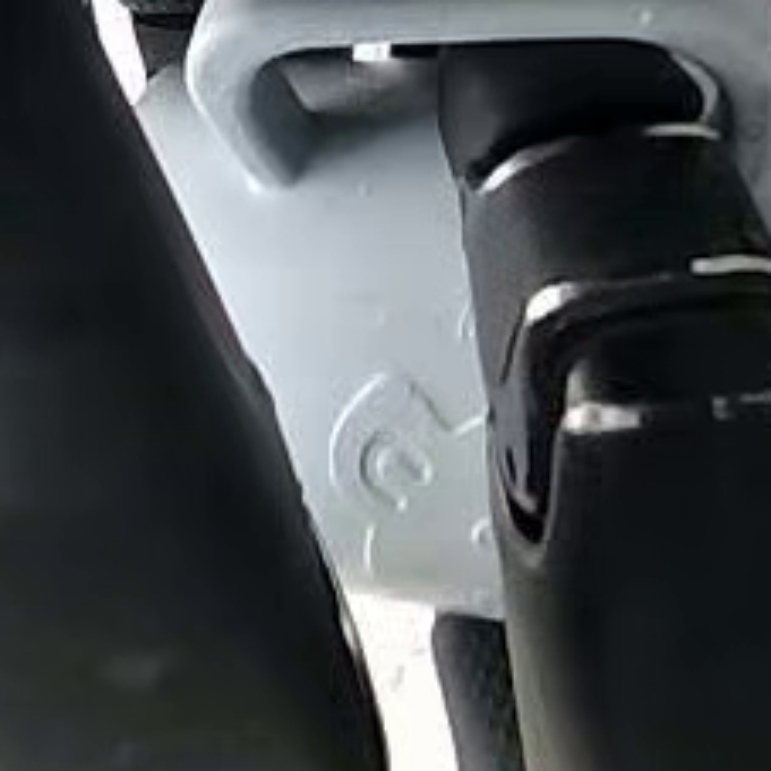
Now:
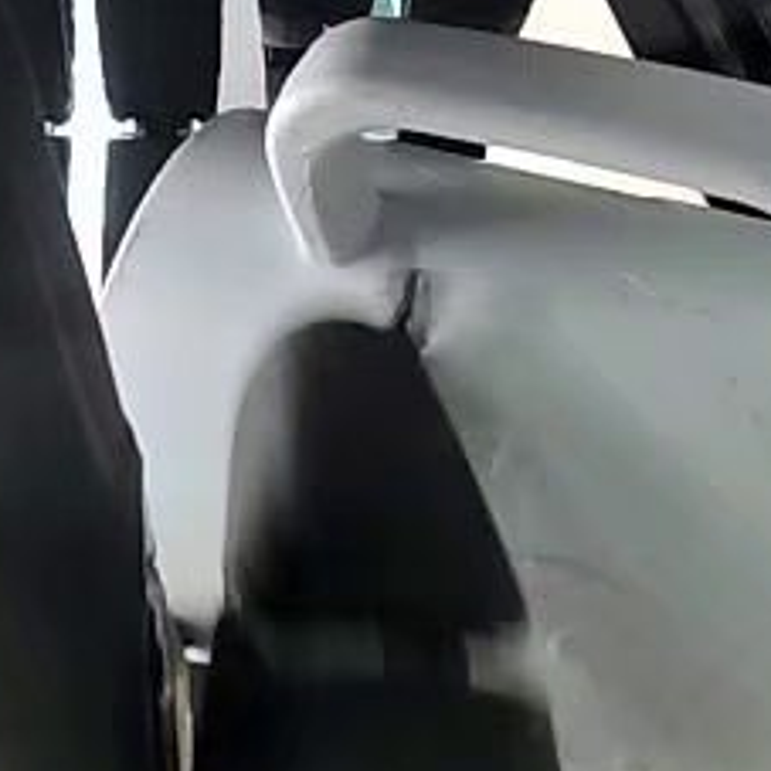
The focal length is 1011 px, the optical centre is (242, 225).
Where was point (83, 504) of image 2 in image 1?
on the gripper
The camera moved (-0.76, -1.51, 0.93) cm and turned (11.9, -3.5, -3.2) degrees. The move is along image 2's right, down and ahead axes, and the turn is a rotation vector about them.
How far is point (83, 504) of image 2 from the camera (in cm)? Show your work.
Match in image 1: it moves with the camera, so can't triangulate
Depth ≈ 6.1 cm
